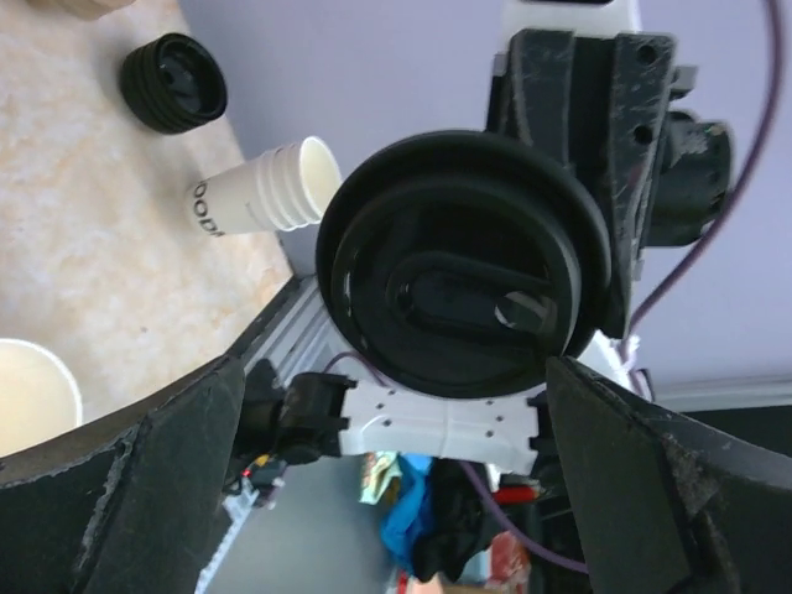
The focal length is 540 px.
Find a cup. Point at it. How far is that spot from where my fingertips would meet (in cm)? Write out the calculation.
Where the fingertips would meet: pixel (392, 366), depth: about 14.9 cm
Cup: pixel (272, 194), depth: about 54.8 cm
Forward = object depth - fingertip depth = 54.8 - 14.9 = 39.9 cm
Right of the fingertips: about -12.3 cm
Down from the fingertips: about -12.4 cm
Total distance = sqrt(forward^2 + right^2 + down^2) = sqrt(39.9^2 + (-12.3)^2 + (-12.4)^2) = 43.6 cm
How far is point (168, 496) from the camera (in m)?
0.099
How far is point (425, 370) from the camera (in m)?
0.166
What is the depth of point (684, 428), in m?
0.091
